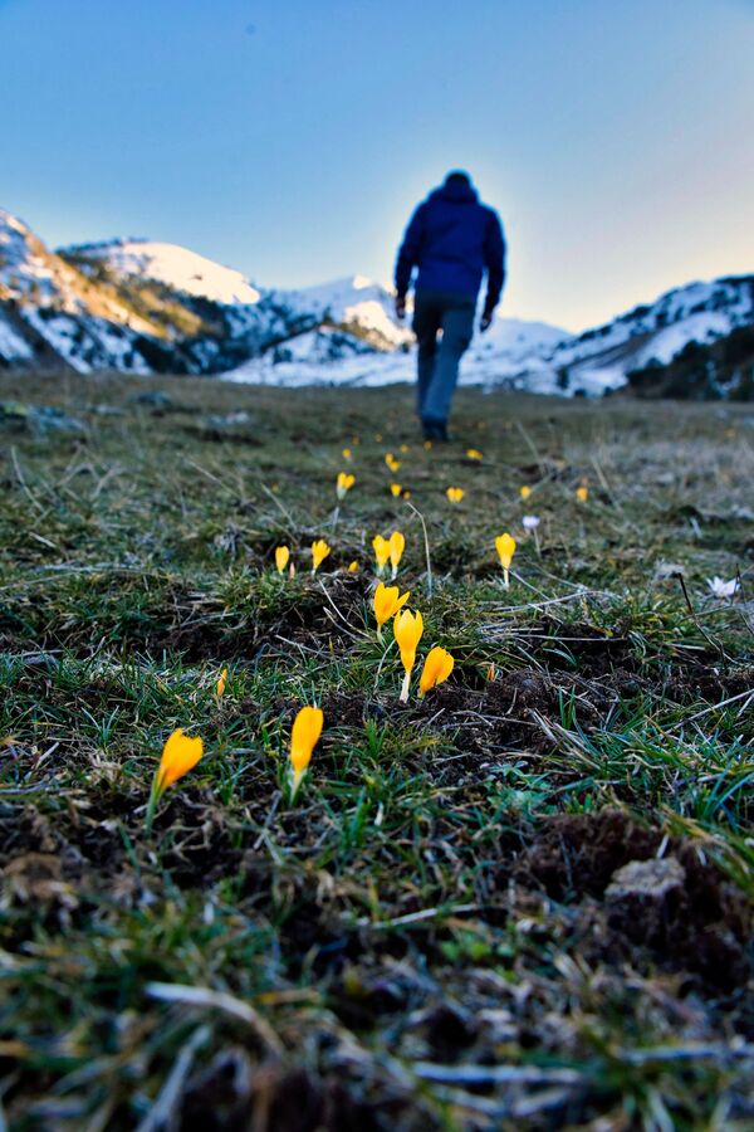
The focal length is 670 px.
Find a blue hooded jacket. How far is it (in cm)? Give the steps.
Pixel: (454, 244)
Opposite edges: (453, 174), (454, 293)
Size in pixels = √((454 − 453)² + (293 − 174)²) = 119 px
Physical size ≈ 79.0 cm
Depth = focal length × physical size / size in pixels = 670 × 79.0 / 119 = 444.8 cm
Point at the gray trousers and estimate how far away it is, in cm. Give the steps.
Pixel: (441, 350)
Opposite edges: (431, 421), (445, 292)
Size in pixels = √((445 − 431)² + (421 − 292)²) = 130 px
Physical size ≈ 85.9 cm
Depth = focal length × physical size / size in pixels = 670 × 85.9 / 130 = 442.7 cm
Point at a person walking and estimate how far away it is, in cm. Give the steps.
Pixel: (449, 287)
Opposite edges: (431, 438), (459, 171)
Size in pixels = √((459 − 431)² + (438 − 171)²) = 268 px
Physical size ≈ 177.3 cm
Depth = focal length × physical size / size in pixels = 670 × 177.3 / 268 = 443.3 cm
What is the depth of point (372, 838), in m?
1.232
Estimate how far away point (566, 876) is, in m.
1.202
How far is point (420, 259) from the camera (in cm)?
452.6
